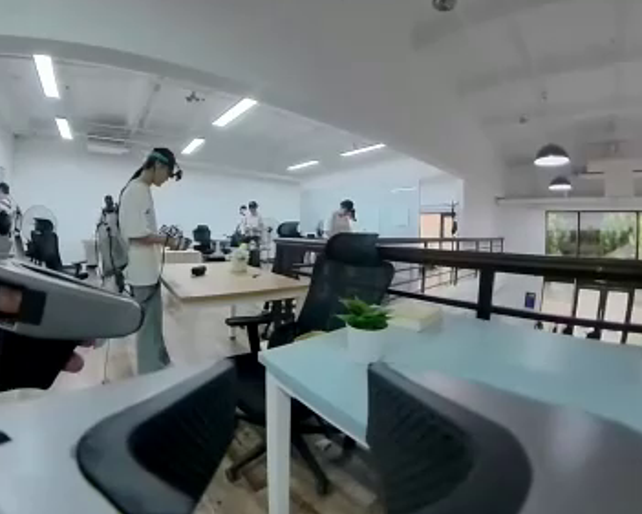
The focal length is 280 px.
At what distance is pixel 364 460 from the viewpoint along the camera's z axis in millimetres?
1222

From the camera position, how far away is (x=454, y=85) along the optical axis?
12.430 ft

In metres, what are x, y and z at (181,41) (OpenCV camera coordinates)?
(-0.896, -1.398, 1.341)

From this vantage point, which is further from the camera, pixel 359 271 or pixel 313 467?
pixel 359 271

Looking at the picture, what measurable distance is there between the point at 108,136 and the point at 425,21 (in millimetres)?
6545

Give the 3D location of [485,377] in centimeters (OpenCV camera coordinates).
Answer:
(38.9, 29.0, 58.2)

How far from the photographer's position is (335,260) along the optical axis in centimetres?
153.1

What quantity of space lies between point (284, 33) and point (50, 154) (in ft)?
20.178

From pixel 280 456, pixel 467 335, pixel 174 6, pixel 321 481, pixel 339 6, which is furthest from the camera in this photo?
pixel 339 6

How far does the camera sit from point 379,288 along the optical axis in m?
1.277

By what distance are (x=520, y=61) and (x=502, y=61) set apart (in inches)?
10.88

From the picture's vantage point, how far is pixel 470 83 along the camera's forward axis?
365.7cm

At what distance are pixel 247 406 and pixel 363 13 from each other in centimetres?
363.5

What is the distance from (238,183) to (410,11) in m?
5.643

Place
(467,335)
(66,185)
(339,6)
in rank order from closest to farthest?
1. (467,335)
2. (339,6)
3. (66,185)

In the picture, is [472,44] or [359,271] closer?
[359,271]

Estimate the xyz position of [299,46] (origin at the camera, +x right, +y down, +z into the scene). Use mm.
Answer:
(-167, -1800, 1959)

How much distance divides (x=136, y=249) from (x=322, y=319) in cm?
116.2

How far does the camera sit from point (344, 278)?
1.435 m

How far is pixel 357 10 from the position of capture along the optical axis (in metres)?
2.301

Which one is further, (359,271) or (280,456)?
(359,271)

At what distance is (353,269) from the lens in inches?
55.97

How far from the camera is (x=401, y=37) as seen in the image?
2.870 metres
